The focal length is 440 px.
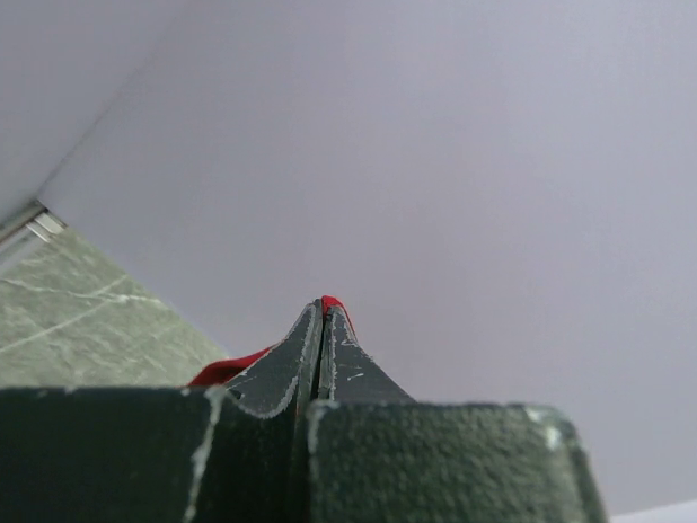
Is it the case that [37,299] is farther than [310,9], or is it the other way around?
[37,299]

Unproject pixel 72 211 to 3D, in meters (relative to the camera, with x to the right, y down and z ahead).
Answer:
(-0.430, -0.078, 0.679)

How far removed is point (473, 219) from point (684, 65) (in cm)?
27.6

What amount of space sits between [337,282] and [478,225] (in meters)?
0.227

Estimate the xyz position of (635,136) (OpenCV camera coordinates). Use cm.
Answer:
(33.7, -14.7, 51.6)

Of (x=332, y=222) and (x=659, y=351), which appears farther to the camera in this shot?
(x=659, y=351)

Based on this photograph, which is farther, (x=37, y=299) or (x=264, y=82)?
(x=37, y=299)

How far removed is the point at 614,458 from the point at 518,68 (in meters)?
0.753

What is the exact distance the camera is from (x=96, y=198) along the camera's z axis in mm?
661

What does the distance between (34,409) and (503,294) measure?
681 millimetres

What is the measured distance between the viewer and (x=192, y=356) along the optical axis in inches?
29.25

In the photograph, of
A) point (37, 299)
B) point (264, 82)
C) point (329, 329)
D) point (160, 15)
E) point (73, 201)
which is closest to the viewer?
point (329, 329)

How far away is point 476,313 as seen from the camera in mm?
688

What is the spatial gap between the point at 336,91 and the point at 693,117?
40.7 centimetres

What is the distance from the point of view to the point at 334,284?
2.269 feet

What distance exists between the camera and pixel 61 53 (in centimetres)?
35.4

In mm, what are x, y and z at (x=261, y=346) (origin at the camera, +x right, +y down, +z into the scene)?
(-156, 152, 787)

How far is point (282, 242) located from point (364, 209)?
138 mm

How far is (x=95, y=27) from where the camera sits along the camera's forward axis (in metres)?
0.365

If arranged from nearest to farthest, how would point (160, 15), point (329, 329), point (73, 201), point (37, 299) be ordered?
point (329, 329) → point (160, 15) → point (37, 299) → point (73, 201)

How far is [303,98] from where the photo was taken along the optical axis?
0.541m

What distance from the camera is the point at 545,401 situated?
30.55 inches

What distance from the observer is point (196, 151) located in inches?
23.56
